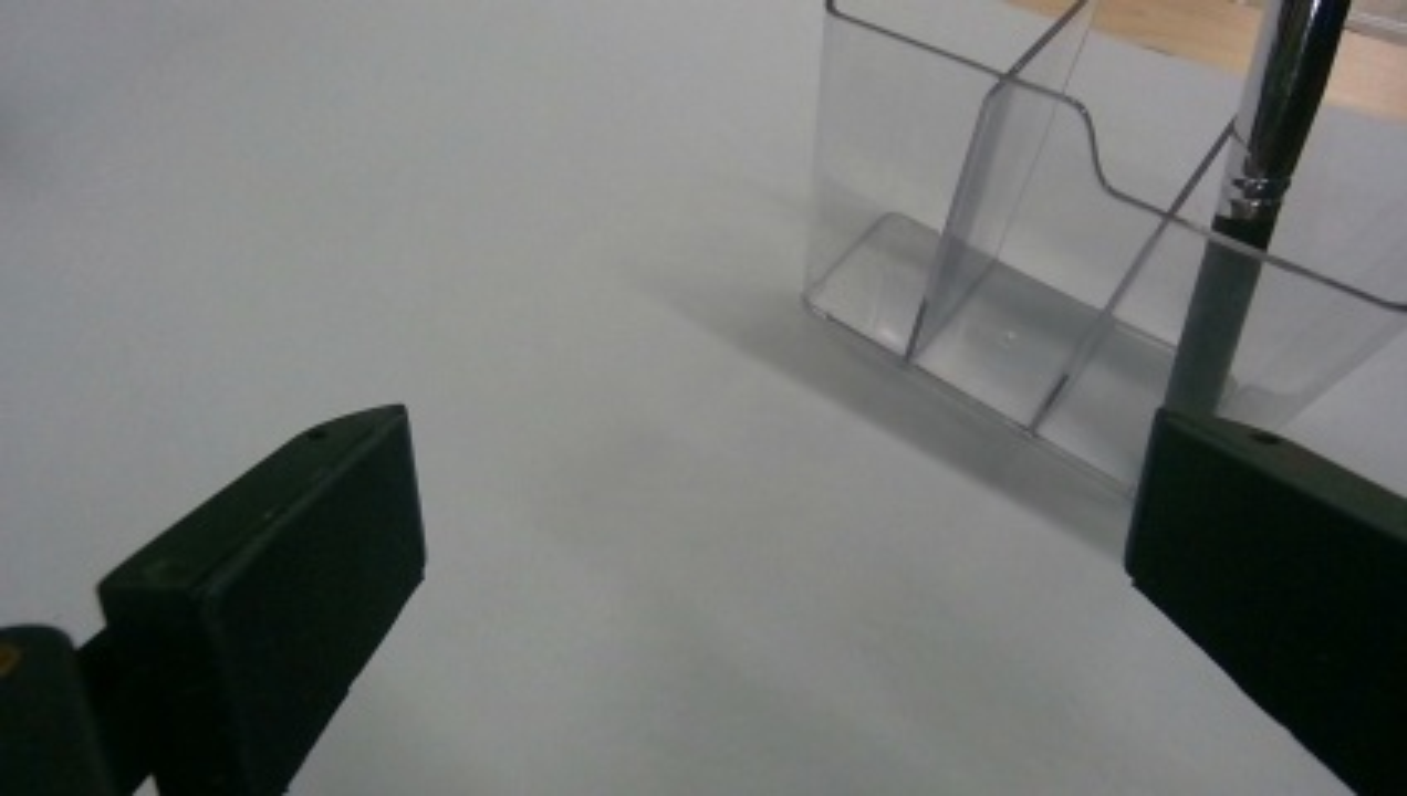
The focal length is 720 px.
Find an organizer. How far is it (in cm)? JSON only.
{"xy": [1003, 257], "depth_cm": 17.2}
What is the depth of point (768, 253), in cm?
25.8
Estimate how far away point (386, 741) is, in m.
0.174
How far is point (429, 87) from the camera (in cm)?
32.7
